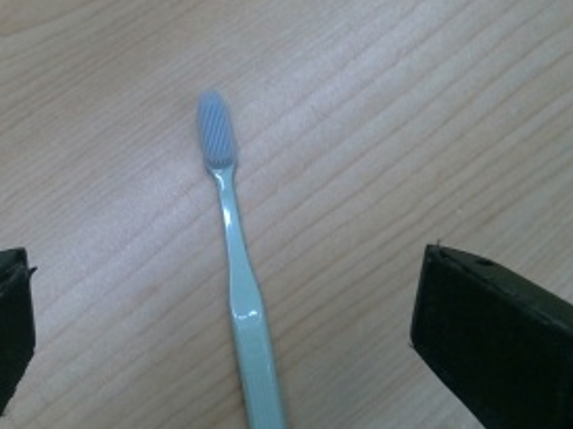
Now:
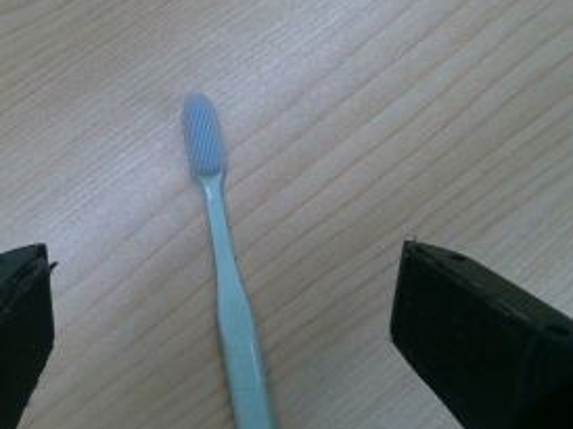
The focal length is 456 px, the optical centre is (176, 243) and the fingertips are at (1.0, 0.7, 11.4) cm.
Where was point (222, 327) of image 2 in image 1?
[233, 314]
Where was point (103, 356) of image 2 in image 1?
[118, 341]
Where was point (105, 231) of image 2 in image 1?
[124, 219]
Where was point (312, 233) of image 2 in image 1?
[321, 222]
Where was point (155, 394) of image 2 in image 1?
[168, 379]
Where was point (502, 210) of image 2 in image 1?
[505, 201]
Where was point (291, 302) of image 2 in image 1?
[301, 289]
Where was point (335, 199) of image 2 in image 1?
[341, 191]
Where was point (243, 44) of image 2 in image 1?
[254, 49]
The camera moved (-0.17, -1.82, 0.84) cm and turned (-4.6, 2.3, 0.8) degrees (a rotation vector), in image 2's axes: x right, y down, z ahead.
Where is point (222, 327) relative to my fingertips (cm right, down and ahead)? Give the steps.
Same point in image 1: (233, 314)
Lens distortion: small
With the camera's turn undone = (233, 314) rotated by (4.6, -2.3, -0.8) degrees = (215, 276)
Parallax in y = 276 - 327 = -51 px
Pixels from centre = 276 - 243 = 33 px
Depth = (focal length * move down - pixels from centre * move ahead) / parallax = (456 * (-1.82) - 33 * 0.84) / (-51) = (-829.92 - 27.72) / (-51) = -857.64 / (-51) = 16.8 cm
Right of the camera = (x - centre x) * depth / focal length = (222 - 176) * 16.8 / 456 = 1.7 cm
Down from the camera = (y - centre y) * depth / focal length = (327 - 243) * 16.8 / 456 = 3.1 cm
From the fingertips = (right, down, depth) - fingertips = (1.7, 3.1, 16.8) - (1.0, 0.7, 11.4) = (0.7, 2.4, 5.4) cm
If I closed now, would that point be between the fingertips? no
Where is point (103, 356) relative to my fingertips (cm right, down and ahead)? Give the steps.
Same point in image 1: (118, 341)
Lens distortion: small
With the camera's turn undone = (118, 341) rotated by (4.6, -2.3, -0.8) degrees = (101, 305)
Parallax in y = 305 - 356 = -51 px
Pixels from centre = 305 - 243 = 62 px
Depth = (focal length * move down - pixels from centre * move ahead) / parallax = (456 * (-1.82) - 62 * 0.84) / (-51) = (-829.92 - 52.08) / (-51) = -882 / (-51) = 17.3 cm
Right of the camera = (x - centre x) * depth / focal length = (103 - 176) * 17.3 / 456 = -2.8 cm
Down from the camera = (y - centre y) * depth / focal length = (356 - 243) * 17.3 / 456 = 4.3 cm
From the fingertips = (right, down, depth) - fingertips = (-2.8, 4.3, 17.3) - (1.0, 0.7, 11.4) = (-3.8, 3.6, 5.9) cm
If I closed now, would that point be between the fingertips? no
